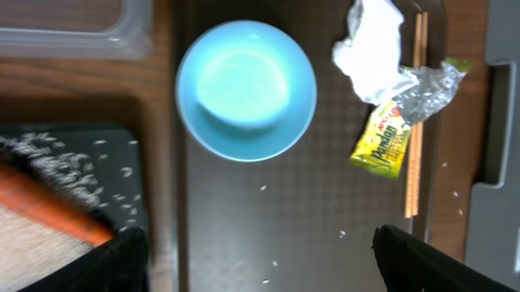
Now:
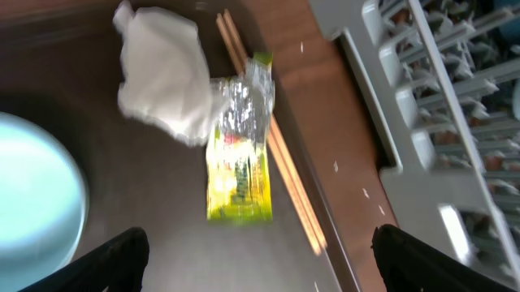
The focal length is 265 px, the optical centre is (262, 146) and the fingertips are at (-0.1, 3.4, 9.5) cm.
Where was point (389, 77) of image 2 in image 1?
out of view
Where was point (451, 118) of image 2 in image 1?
out of view
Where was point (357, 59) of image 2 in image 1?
[510, 90]
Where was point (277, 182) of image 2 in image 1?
[406, 155]
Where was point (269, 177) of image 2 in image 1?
[405, 149]
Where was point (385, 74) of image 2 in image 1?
out of view
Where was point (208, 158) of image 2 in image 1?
[372, 116]
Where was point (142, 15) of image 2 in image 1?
out of view
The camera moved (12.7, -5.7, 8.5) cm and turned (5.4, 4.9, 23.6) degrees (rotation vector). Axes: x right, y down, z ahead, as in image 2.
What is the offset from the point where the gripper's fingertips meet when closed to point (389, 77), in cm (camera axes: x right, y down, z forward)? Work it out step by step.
In image 1: out of view, so can't triangulate
Depth by eye ≈ 22.9 cm
Right of the camera = (x - centre x) × depth / focal length = (389 - 262) × 22.9 / 265 = 11.0 cm
Down from the camera = (y - centre y) × depth / focal length = (77 - 146) × 22.9 / 265 = -6.0 cm
Offset = (right, down, depth) - fingertips = (11.0, -6.0, 22.9) - (-0.1, 3.4, 9.5) = (11.1, -9.4, 13.4) cm
Between the fingers? no
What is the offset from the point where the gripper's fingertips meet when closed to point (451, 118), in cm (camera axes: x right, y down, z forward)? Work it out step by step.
In image 1: out of view, so can't triangulate
Depth by eye ≈ 20.0 cm
Right of the camera ≈ 14.5 cm
Down from the camera ≈ -2.1 cm
Offset = (right, down, depth) - fingertips = (14.5, -2.1, 20.0) - (-0.1, 3.4, 9.5) = (14.6, -5.5, 10.5) cm
Between the fingers? no
